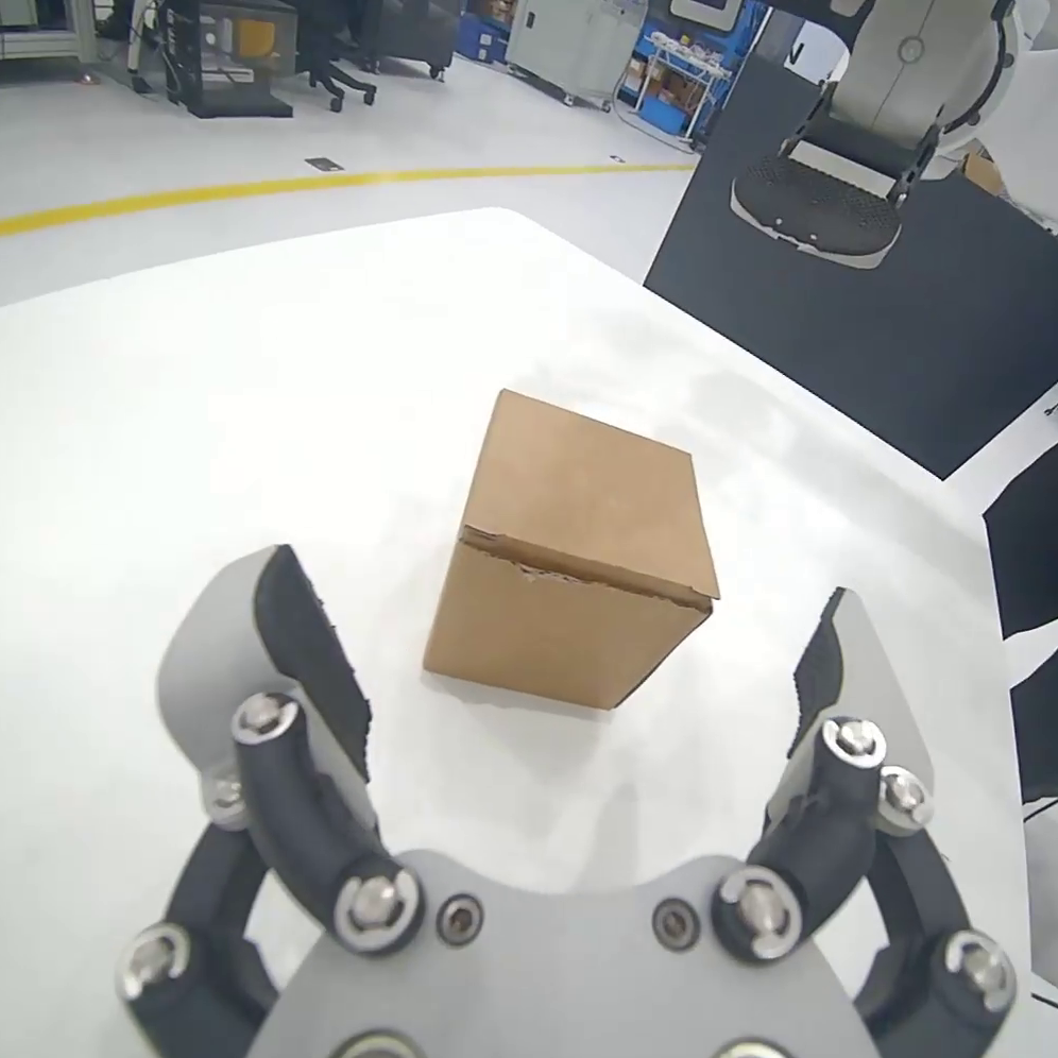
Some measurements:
the brown corrugated-cardboard carton @ [581, 574] range from camera: 15.7 cm
width across the brown corrugated-cardboard carton @ [581, 574]: 8.1 cm
